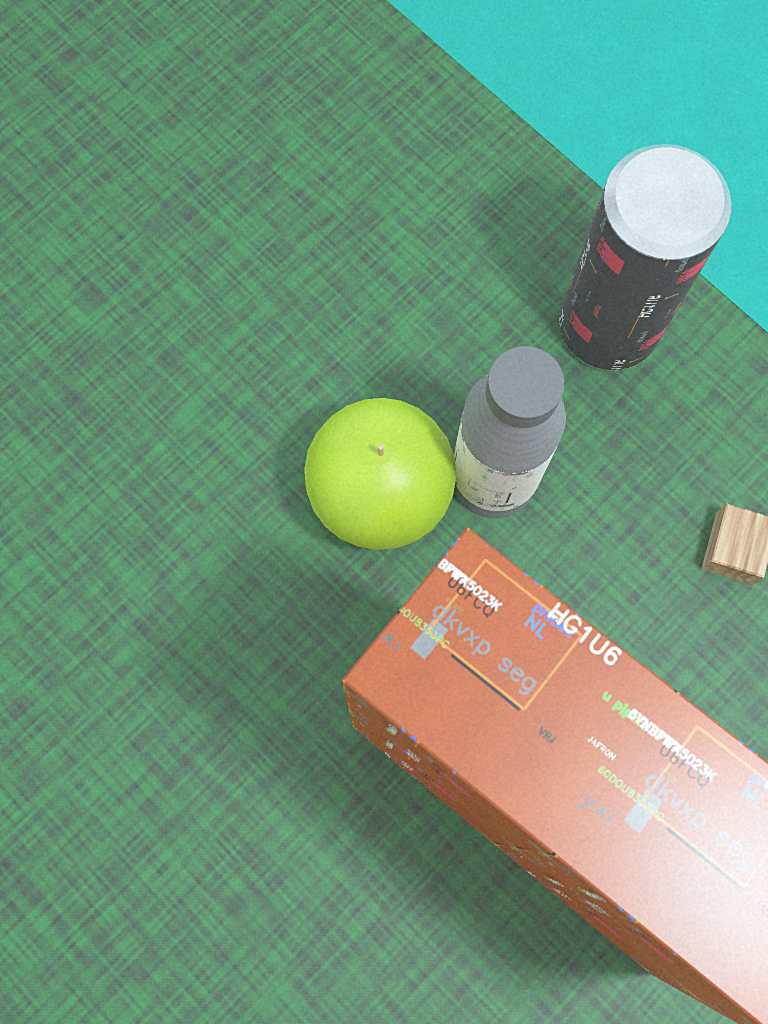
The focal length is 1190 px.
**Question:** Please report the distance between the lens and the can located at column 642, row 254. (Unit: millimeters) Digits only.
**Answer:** 491

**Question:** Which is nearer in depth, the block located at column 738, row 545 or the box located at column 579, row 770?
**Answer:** box

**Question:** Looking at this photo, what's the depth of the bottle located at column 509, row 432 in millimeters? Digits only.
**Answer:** 487

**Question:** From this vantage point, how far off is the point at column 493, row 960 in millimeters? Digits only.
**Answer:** 544

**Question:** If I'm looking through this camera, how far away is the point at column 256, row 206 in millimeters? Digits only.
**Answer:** 637

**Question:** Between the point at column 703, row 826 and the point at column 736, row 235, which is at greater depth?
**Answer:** point at column 736, row 235

